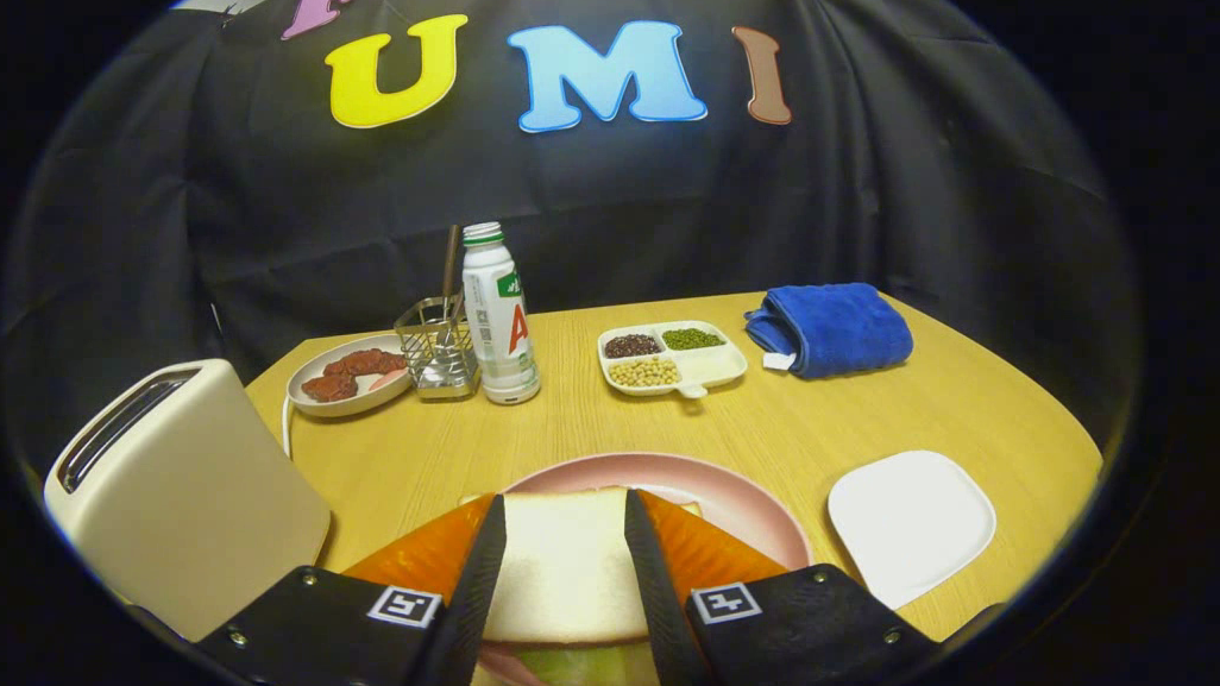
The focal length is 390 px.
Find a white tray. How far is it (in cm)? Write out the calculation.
Position in the image: (715, 366)
Edge pixels: (598, 359), (746, 359)
Apparent span = 746 − 598 = 148 px
Actual span ≈ 17.1 cm
Distance = focal length × actual span / apparent span = 390 × 17.1 / 148 = 45.1 cm
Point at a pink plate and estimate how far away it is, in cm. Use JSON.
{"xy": [746, 511], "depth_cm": 21.2}
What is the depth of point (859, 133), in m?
0.58
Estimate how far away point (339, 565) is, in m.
0.20
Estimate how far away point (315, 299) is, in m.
0.70
